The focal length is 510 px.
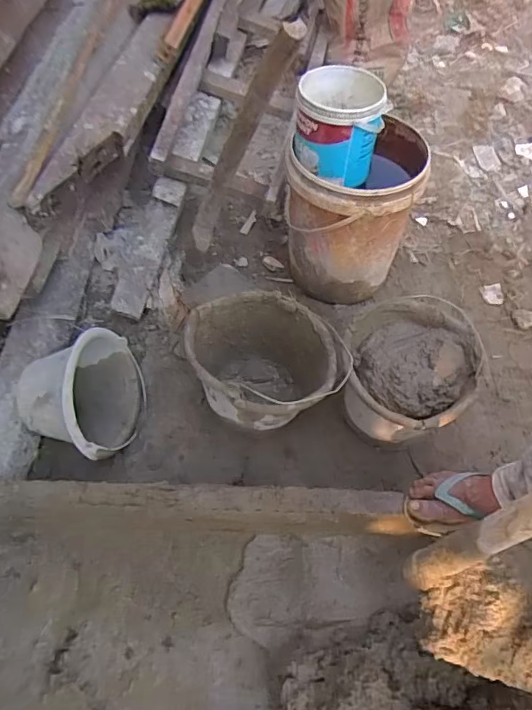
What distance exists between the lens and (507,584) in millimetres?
679

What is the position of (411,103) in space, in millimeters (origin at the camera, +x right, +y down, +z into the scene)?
(507, -878, 1779)

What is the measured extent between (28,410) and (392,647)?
810 millimetres

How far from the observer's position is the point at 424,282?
1381 millimetres

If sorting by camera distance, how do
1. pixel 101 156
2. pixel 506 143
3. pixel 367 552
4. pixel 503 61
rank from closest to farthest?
pixel 367 552, pixel 101 156, pixel 506 143, pixel 503 61

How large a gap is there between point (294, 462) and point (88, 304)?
70.1cm

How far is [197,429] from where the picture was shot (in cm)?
112.9

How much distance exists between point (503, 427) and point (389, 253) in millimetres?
478

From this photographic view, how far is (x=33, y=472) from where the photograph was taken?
1.07 metres

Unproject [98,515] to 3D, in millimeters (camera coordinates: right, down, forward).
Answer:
(-309, 295, 940)

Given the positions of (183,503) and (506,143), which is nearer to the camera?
(183,503)

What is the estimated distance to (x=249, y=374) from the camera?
1210 millimetres

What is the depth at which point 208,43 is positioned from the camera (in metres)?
1.54

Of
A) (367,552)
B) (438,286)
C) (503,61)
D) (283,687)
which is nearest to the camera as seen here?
(283,687)

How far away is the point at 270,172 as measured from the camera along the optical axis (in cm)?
158.3

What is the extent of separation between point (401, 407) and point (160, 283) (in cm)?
70.7

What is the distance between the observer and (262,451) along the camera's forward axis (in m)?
1.12

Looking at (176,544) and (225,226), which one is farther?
(225,226)

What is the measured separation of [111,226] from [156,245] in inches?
7.11

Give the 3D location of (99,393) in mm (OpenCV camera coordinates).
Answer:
(-374, 87, 1146)

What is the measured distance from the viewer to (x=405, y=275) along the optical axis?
1.40m

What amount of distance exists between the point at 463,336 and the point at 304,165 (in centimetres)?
48.6
